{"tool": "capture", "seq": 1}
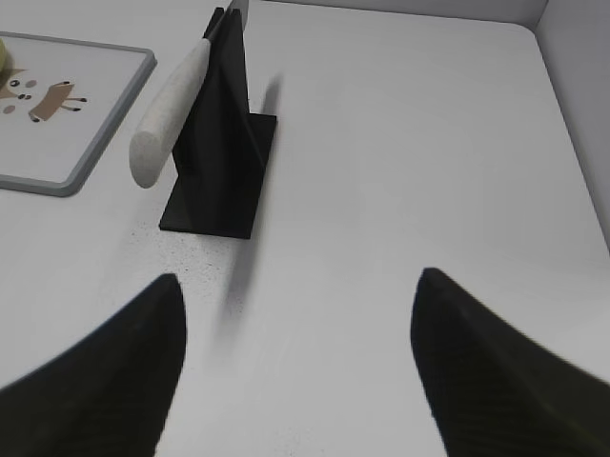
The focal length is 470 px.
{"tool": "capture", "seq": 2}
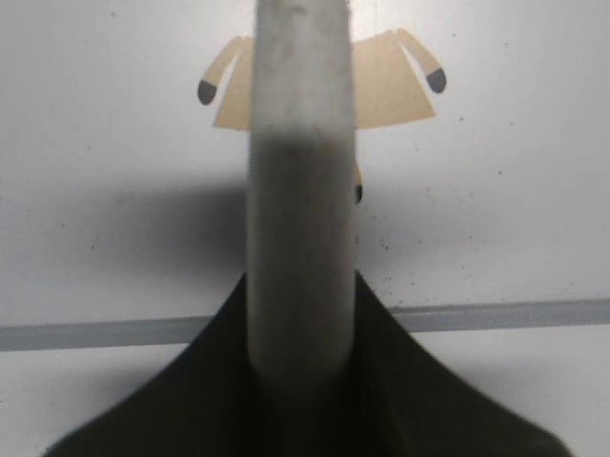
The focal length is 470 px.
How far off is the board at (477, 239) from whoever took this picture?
13.6 centimetres.
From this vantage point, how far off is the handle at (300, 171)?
7.8 centimetres.
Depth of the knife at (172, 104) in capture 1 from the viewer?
27.8 centimetres.
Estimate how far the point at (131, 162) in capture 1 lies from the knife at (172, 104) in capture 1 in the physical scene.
4.6 centimetres.
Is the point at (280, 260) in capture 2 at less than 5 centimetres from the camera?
No.
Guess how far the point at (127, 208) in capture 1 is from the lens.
41.5 centimetres.
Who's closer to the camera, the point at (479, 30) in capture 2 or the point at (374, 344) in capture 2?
The point at (374, 344) in capture 2.
